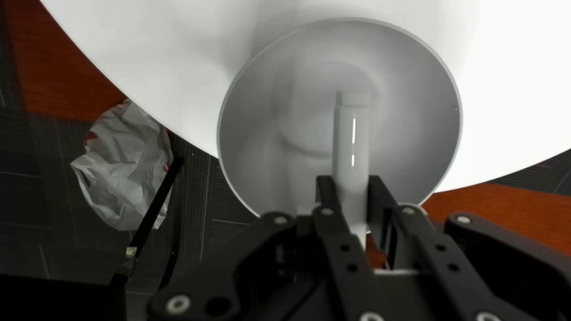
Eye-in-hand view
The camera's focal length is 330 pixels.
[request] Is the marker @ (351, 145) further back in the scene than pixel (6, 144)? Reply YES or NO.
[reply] NO
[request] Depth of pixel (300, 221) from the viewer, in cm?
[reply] 12.9
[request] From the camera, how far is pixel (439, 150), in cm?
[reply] 22.2
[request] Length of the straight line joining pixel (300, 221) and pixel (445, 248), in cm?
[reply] 5.3
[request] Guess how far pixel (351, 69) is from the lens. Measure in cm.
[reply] 25.6
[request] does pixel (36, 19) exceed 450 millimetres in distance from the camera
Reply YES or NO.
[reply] YES
